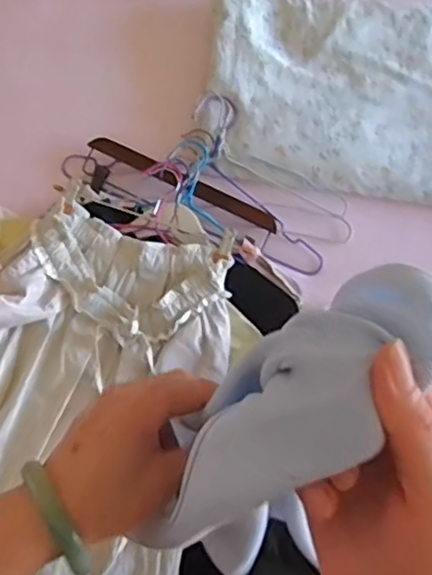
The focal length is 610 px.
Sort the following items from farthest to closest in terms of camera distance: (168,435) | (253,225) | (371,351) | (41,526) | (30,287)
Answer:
(253,225), (30,287), (168,435), (41,526), (371,351)

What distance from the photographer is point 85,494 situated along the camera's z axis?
0.348 meters

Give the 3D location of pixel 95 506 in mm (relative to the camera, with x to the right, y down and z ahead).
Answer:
(-65, 116, 349)

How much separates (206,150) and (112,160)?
0.482ft

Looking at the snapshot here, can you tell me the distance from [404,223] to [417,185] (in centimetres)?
10.3

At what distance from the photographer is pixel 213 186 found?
3.100 feet

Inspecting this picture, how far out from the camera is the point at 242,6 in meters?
0.947

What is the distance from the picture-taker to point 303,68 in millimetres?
957

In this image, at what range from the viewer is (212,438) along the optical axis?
12.06 inches

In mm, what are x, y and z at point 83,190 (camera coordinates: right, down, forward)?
(-203, -147, 917)

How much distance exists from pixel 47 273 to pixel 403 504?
0.649 meters

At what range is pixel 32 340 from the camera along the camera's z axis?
80.6 cm

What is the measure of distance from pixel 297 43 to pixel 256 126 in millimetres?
163

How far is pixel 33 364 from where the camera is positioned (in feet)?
2.624

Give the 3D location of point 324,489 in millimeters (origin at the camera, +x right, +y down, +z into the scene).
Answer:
(40, 75, 253)

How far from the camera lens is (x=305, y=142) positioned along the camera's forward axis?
36.60 inches

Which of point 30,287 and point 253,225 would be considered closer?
point 30,287

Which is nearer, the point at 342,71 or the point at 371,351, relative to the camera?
the point at 371,351

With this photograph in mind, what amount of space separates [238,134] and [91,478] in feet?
2.251

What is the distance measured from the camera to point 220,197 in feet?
3.097

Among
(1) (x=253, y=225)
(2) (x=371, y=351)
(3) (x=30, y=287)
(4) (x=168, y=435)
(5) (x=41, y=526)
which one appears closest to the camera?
(2) (x=371, y=351)

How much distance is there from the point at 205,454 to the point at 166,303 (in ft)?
1.727
